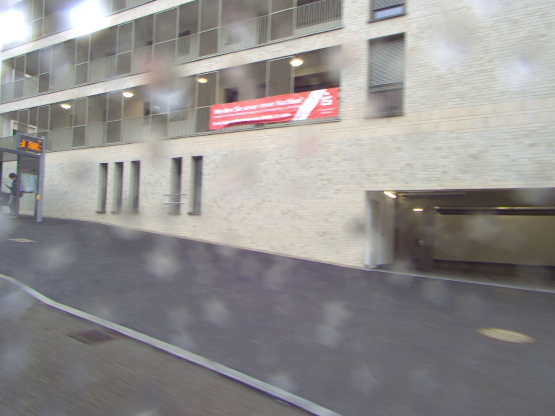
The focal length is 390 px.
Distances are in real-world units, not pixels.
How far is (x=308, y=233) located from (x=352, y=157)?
8.74 ft

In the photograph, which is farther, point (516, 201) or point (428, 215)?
point (428, 215)

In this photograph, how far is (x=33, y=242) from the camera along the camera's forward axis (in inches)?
418

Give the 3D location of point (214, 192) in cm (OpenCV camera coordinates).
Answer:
(-237, -56, 1456)

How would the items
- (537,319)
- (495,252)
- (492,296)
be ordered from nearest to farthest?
1. (537,319)
2. (492,296)
3. (495,252)

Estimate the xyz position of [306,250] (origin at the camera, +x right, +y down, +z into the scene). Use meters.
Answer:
(0.93, 1.35, 12.73)

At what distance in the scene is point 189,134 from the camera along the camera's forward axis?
15341mm

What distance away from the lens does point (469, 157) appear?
1079cm

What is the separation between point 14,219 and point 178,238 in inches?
275

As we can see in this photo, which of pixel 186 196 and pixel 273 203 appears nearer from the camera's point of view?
pixel 273 203

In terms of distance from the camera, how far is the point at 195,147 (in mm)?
15074

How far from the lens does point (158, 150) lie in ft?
52.4

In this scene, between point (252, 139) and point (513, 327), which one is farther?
point (252, 139)

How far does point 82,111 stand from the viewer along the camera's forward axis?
720 inches

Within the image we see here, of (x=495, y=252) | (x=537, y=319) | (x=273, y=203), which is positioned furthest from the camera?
(x=495, y=252)

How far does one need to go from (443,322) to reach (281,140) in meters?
8.48

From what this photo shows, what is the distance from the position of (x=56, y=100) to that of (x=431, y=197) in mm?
18029

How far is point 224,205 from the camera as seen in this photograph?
563 inches

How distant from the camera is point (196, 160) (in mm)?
15317

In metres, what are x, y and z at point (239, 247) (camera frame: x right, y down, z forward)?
(-1.37, 1.35, 13.87)

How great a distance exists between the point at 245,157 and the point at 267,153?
895 millimetres

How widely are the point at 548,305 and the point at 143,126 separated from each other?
16.9 meters

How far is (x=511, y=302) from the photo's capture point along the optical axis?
8334 mm
